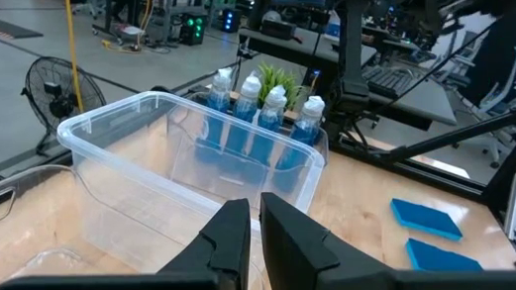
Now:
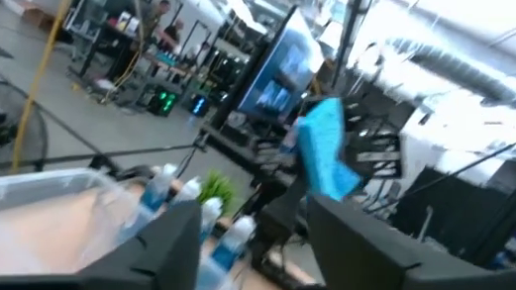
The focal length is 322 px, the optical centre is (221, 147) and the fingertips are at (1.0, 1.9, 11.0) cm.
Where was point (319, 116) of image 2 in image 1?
out of view
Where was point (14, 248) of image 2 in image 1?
[118, 162]
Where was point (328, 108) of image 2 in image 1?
out of view
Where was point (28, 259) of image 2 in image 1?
[132, 167]
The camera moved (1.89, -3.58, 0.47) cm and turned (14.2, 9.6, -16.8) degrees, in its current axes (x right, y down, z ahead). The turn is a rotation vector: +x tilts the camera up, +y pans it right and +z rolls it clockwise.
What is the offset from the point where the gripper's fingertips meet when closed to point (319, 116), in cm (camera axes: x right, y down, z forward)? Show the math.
Match in image 1: out of view, so can't triangulate
Depth by eye ~ 28.3 cm
Right of the camera = (x - centre x) * depth / focal length = (319 - 221) * 28.3 / 322 = 8.6 cm
Down from the camera = (y - centre y) * depth / focal length = (116 - 147) * 28.3 / 322 = -2.7 cm
From the fingertips = (right, down, depth) - fingertips = (8.6, -2.7, 28.3) - (1.0, 1.9, 11.0) = (7.6, -4.6, 17.3) cm
Would closing now pinch that exact spot? no
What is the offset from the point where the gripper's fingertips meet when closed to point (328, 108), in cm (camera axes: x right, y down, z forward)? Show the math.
Match in image 1: out of view, so can't triangulate
Depth by eye ~ 29.8 cm
Right of the camera = (x - centre x) * depth / focal length = (328 - 221) * 29.8 / 322 = 9.9 cm
Down from the camera = (y - centre y) * depth / focal length = (108 - 147) * 29.8 / 322 = -3.6 cm
From the fingertips = (right, down, depth) - fingertips = (9.9, -3.6, 29.8) - (1.0, 1.9, 11.0) = (8.9, -5.5, 18.8) cm
Would closing now pinch that exact spot? no
